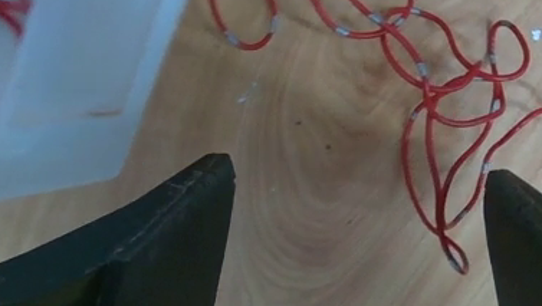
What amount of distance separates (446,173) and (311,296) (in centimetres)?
5.3

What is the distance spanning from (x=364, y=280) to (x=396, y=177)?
3.4cm

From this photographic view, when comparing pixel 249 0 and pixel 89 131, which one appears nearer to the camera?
pixel 89 131

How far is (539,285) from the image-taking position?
95 millimetres

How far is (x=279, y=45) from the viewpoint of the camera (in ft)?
0.495

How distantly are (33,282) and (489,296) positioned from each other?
5.60 inches

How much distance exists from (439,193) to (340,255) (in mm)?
33

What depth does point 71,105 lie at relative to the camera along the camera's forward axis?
0.114 metres

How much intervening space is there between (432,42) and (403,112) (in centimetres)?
2.0

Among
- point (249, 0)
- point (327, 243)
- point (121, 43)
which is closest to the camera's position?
point (121, 43)

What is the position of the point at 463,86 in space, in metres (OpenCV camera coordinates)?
(0.050, -0.017, 0.155)

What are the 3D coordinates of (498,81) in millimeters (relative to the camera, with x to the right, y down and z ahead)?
(59, -18, 154)

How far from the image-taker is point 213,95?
0.157m

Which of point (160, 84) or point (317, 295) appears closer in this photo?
point (160, 84)

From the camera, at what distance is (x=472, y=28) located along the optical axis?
14.8cm

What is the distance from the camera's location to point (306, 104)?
0.157 metres

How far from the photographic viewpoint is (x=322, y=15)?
0.132 metres

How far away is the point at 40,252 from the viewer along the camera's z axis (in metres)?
0.096

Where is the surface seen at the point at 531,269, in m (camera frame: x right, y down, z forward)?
(0.043, 0.019, 0.100)

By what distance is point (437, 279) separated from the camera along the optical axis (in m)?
0.180

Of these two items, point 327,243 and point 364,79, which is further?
point 327,243

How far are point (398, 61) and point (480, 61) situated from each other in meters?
0.021

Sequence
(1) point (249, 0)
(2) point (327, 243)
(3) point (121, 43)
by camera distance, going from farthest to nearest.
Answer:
(2) point (327, 243) → (1) point (249, 0) → (3) point (121, 43)
